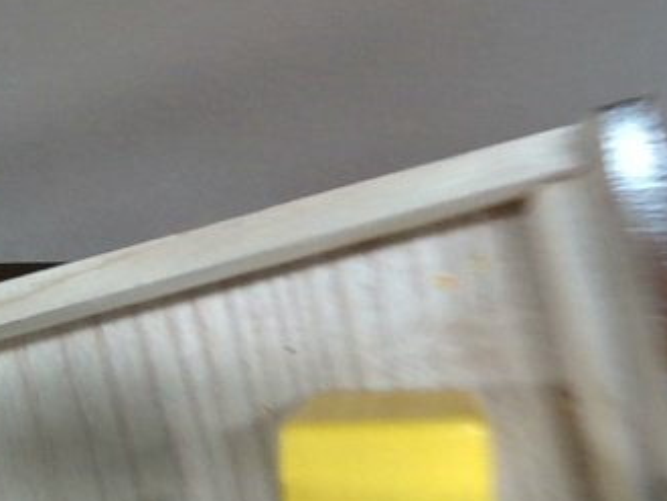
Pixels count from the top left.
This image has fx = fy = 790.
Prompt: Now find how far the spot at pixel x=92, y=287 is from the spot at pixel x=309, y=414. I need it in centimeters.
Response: About 6.3 centimeters.

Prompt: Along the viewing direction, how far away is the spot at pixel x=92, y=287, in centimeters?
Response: Around 19.2 centimeters.

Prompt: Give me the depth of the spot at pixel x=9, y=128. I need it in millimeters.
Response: 379 millimeters, roughly.

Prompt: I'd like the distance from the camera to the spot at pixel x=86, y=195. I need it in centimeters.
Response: Somewhere near 37.0 centimeters.

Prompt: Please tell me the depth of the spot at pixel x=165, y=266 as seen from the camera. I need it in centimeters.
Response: 18.8 centimeters from the camera.

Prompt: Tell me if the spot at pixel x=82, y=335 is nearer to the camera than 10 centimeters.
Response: No.

